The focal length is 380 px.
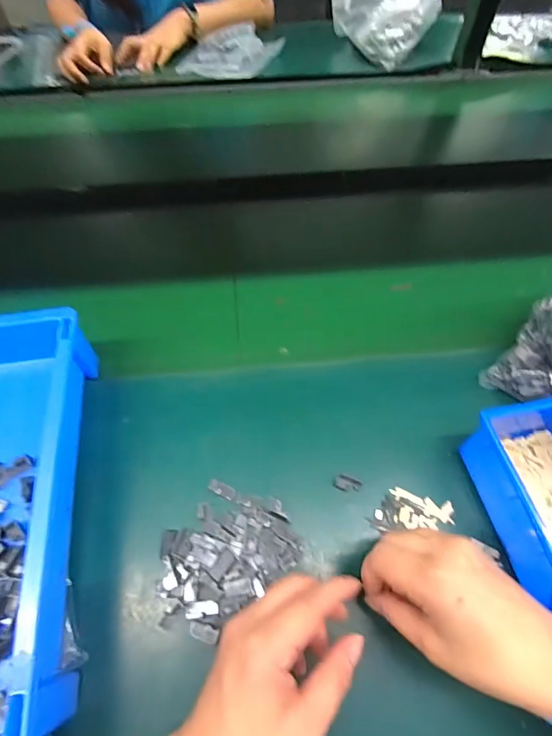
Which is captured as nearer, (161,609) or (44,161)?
(161,609)

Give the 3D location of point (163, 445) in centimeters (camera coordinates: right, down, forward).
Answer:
(-10.1, 7.0, 34.2)

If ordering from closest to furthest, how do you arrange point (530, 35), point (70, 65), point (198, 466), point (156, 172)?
point (198, 466) < point (70, 65) < point (530, 35) < point (156, 172)

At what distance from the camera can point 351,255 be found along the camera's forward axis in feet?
3.284

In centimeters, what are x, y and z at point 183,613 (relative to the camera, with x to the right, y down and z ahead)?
(-6.7, 17.9, 27.8)

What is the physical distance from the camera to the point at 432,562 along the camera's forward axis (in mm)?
220

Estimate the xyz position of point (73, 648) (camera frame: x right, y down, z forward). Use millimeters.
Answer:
(-142, 196, 267)

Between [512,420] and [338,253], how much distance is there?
754 mm

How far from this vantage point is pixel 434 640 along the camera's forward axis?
0.718 ft

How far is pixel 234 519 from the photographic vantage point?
305mm

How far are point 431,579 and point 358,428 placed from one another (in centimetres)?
15.8

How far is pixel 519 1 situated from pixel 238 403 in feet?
8.130

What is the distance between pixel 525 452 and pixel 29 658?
0.386m

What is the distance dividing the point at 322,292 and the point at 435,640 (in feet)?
1.375

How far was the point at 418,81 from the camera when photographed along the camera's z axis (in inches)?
31.48

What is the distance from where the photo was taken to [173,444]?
0.343 meters

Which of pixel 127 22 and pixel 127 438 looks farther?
pixel 127 22

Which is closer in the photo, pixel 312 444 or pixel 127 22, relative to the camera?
pixel 312 444

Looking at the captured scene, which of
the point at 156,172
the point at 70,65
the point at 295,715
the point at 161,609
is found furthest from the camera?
the point at 156,172

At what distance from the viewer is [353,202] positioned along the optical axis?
0.960 meters

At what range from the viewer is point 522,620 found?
20.2cm

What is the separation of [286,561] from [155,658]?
0.111 m

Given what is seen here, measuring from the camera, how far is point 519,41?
32.83 inches
